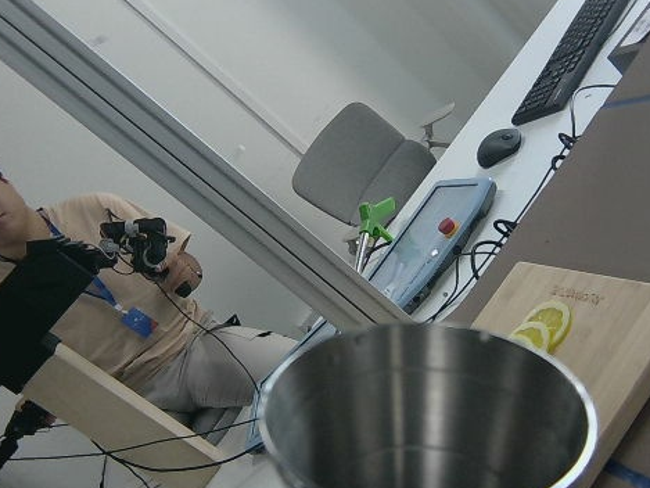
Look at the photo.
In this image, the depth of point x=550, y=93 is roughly 120 centimetres.
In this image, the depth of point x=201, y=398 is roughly 167 centimetres.
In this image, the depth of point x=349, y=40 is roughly 276 centimetres.
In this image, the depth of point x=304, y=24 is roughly 269 centimetres.
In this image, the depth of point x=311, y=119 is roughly 271 centimetres.
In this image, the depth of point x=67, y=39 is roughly 60 centimetres.
